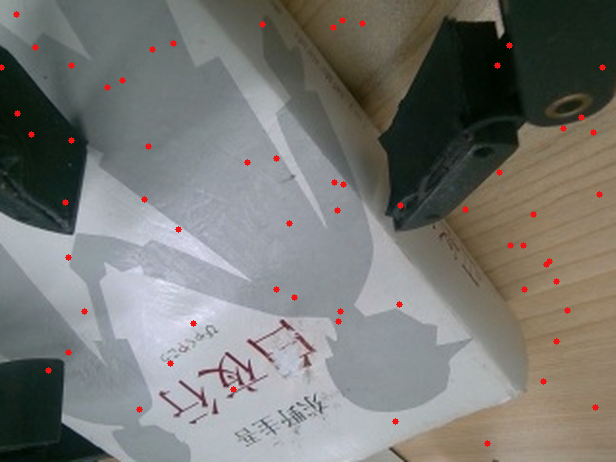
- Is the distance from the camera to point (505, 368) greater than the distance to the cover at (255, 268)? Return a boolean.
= True
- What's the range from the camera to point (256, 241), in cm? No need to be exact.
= 10
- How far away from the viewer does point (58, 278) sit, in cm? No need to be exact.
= 12
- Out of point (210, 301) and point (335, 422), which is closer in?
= point (210, 301)
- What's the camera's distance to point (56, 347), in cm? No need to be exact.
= 14
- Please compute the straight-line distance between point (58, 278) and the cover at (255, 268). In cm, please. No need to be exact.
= 6
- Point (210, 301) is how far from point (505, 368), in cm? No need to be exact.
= 9
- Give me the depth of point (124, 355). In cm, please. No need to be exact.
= 13
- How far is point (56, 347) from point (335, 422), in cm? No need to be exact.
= 10
